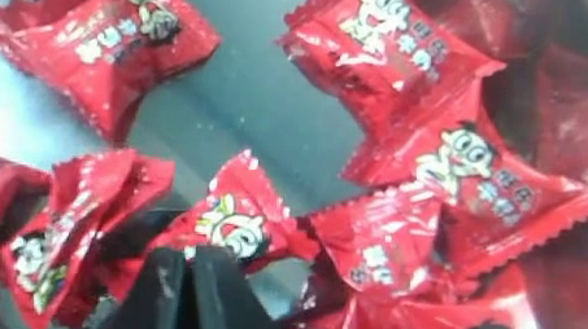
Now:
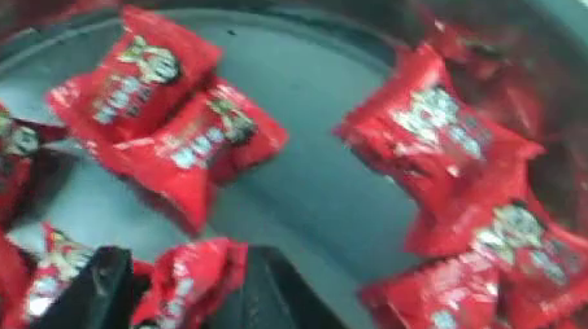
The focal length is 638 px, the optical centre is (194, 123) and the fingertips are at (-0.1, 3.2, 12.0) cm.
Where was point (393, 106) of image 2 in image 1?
[338, 9]
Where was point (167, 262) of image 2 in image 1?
[67, 173]
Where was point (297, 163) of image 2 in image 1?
[229, 69]
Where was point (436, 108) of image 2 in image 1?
[386, 12]
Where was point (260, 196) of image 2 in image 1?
[184, 103]
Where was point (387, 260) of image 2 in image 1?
[321, 184]
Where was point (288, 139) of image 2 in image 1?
[219, 40]
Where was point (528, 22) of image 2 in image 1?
out of view
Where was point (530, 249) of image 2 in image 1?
[476, 179]
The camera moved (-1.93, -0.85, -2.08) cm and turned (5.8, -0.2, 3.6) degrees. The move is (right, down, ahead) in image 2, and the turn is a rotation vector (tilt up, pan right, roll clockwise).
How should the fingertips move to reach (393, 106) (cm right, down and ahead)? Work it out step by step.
Match in image 1: (338, 9)
Lens distortion: small
With the camera's turn undone = (338, 9) rotated by (-5.8, 0.2, -3.6) degrees = (333, 66)
Shift in x = 333 - 393 = -60 px
Pixels from centre = 333 - 194 = 139 px
Depth = (focal length * move right - pixels from centre * move ahead) / shift = (638 * (-1.93) - 139 * (-2.08)) / (-60) = (-1231.34 - (-289.12)) / (-60) = -942.22 / (-60) = 15.7 cm
Right of the camera = (x - centre x) * depth / focal length = (393 - 194) * 15.7 / 638 = 4.9 cm
Down from the camera = (y - centre y) * depth / focal length = (106 - 123) * 15.7 / 638 = -0.4 cm
From the fingertips = (right, down, depth) - fingertips = (4.9, -0.4, 15.7) - (-0.1, 3.2, 12.0) = (5.0, -3.6, 3.7) cm
Between the fingers? no
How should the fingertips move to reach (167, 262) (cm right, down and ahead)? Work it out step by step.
Match in image 1: (67, 173)
Lens distortion: small
With the camera's turn undone = (67, 173) rotated by (-5.8, 0.2, -3.6) degrees = (73, 247)
Shift in x = 73 - 167 = -94 px
Pixels from centre = 73 - 194 = -121 px
Depth = (focal length * move right - pixels from centre * move ahead) / shift = (638 * (-1.93) - (-121) * (-2.08)) / (-94) = (-1231.34 - 251.68) / (-94) = -1483.02 / (-94) = 15.8 cm
Right of the camera = (x - centre x) * depth / focal length = (167 - 194) * 15.8 / 638 = -0.7 cm
Down from the camera = (y - centre y) * depth / focal length = (262 - 123) * 15.8 / 638 = 3.4 cm
From the fingertips = (right, down, depth) - fingertips = (-0.7, 3.4, 15.8) - (-0.1, 3.2, 12.0) = (-0.6, 0.2, 3.8) cm
Between the fingers? no
